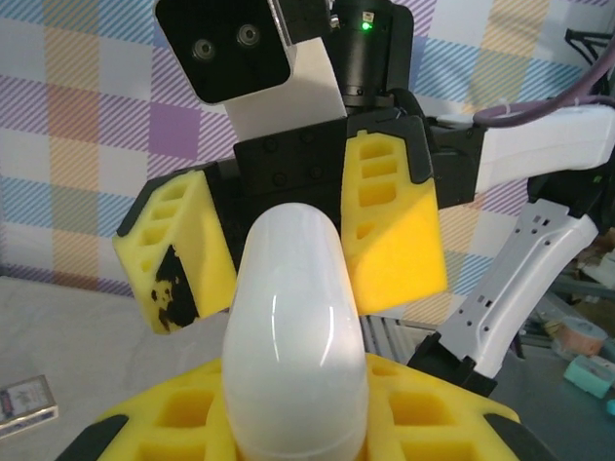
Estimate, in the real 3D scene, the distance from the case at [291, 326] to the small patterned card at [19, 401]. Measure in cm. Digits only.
51.4
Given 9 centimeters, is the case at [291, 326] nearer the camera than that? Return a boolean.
True
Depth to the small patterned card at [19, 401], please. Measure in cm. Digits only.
41.7
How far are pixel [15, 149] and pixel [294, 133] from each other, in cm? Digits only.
73.7
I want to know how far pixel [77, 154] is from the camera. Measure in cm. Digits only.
67.5
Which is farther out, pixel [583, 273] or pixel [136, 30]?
pixel [583, 273]
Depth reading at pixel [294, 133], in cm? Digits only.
15.6
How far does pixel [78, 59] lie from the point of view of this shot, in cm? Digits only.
62.5
